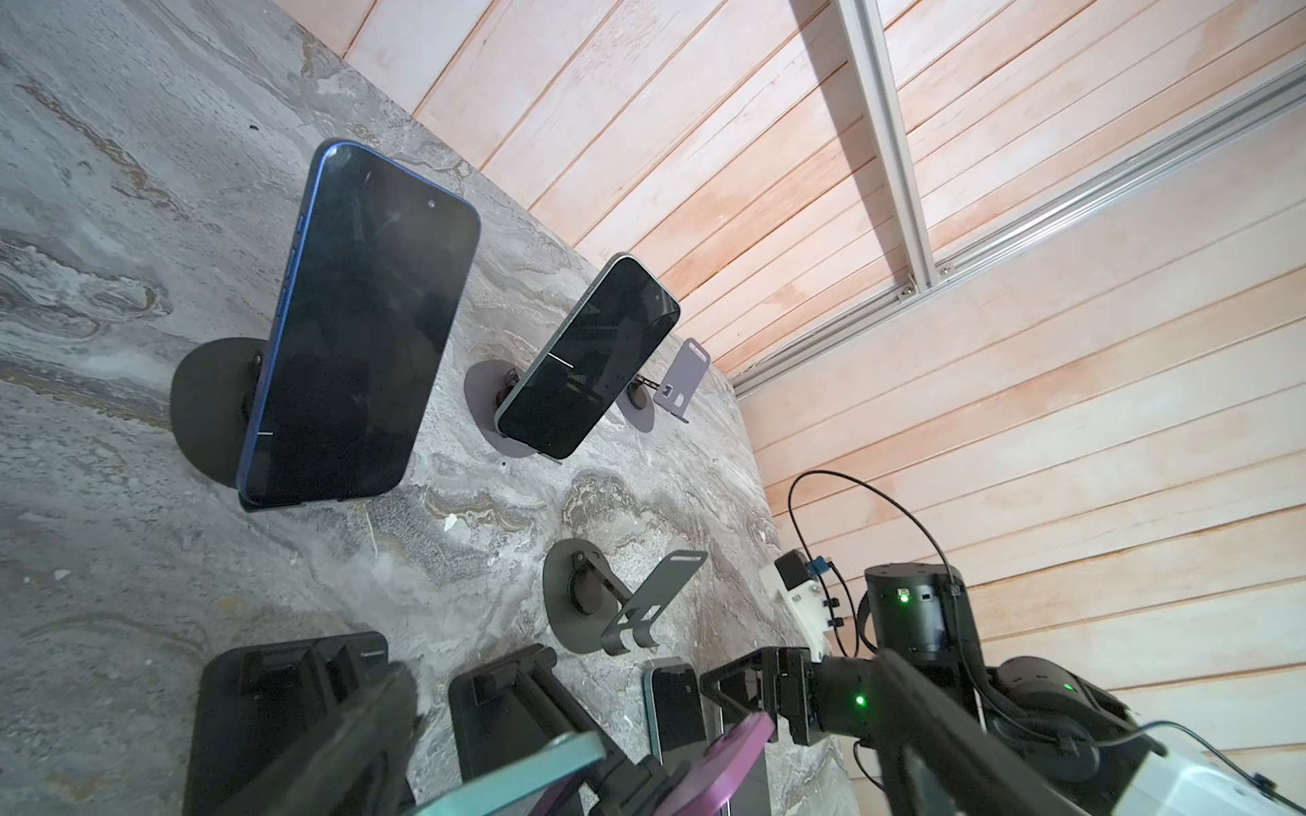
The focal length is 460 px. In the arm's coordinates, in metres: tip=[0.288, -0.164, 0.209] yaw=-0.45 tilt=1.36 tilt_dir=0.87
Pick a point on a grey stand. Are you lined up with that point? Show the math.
Grey stand: pixel (592, 607)
Spot straight below the gripper: (272, 781)
Gap right in the picture ≈ 0.162 m
Gap up in the picture ≈ 0.118 m
Picture right, in the arm's axes = (cos(yaw), sin(yaw)) = (cos(-0.45), sin(-0.45)) = (0.900, -0.435)
Picture up, in the arm's axes = (-sin(yaw), cos(yaw)) = (0.435, 0.900)
Move = gap right · picture right + gap up · picture up = 0.162 · (0.900, -0.435) + 0.118 · (0.435, 0.900) = (0.197, 0.036) m
Goal = tip + move = (0.288, -0.164) + (0.197, 0.036) = (0.485, -0.128) m
Distance to move = √(0.197² + 0.036²) = 0.200 m
Lined up (within 0.02 m)? 0.200 ≥ 0.02, so no
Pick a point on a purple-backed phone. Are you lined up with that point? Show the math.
Purple-backed phone: pixel (718, 772)
Spot straight below the gripper: (272, 781)
Gap right in the picture ≈ 0.110 m
Gap up in the picture ≈ 0.002 m
Picture right, in the arm's axes = (cos(yaw), sin(yaw)) = (cos(-0.45), sin(-0.45)) = (0.900, -0.435)
Picture up, in the arm's axes = (-sin(yaw), cos(yaw)) = (0.435, 0.900)
Move = gap right · picture right + gap up · picture up = 0.110 · (0.900, -0.435) + 0.002 · (0.435, 0.900) = (0.100, -0.046) m
Goal = tip + move = (0.288, -0.164) + (0.100, -0.046) = (0.388, -0.210) m
Distance to move = √(0.100² + (-0.046)²) = 0.110 m
Lined up (within 0.02 m)? 0.110 ≥ 0.02, so no
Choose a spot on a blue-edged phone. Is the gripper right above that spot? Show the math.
Blue-edged phone: pixel (388, 233)
Spot straight below the gripper: (272, 781)
Gap right in the picture ≈ -0.081 m (measured parallel to the ground, though from here the point appears right of the landing spot)
Gap up in the picture ≈ 0.149 m
Picture right, in the arm's axes = (cos(yaw), sin(yaw)) = (cos(-0.45), sin(-0.45)) = (0.900, -0.435)
Picture up, in the arm's axes = (-sin(yaw), cos(yaw)) = (0.435, 0.900)
Move = gap right · picture right + gap up · picture up = -0.081 · (0.900, -0.435) + 0.149 · (0.435, 0.900) = (-0.008, 0.169) m
Goal = tip + move = (0.288, -0.164) + (-0.008, 0.169) = (0.280, 0.005) m
Distance to move = √((-0.008)² + 0.169²) = 0.169 m
Lined up (within 0.02 m)? 0.169 ≥ 0.02, so no
